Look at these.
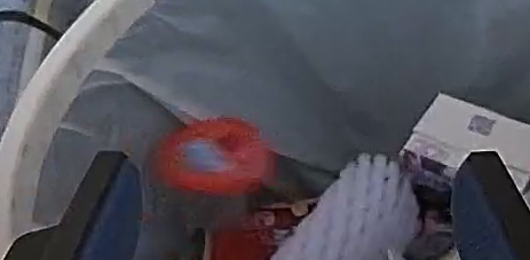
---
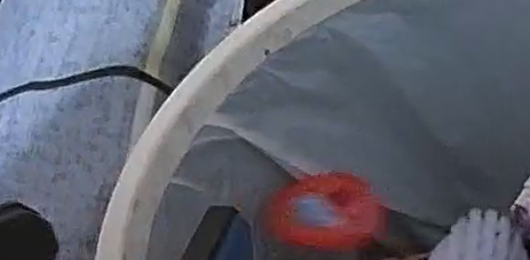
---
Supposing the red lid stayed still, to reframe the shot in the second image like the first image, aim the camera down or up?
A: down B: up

A: down

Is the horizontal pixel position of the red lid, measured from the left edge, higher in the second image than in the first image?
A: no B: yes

B: yes

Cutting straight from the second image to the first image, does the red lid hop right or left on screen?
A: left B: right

A: left

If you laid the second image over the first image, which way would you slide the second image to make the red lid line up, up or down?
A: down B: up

B: up

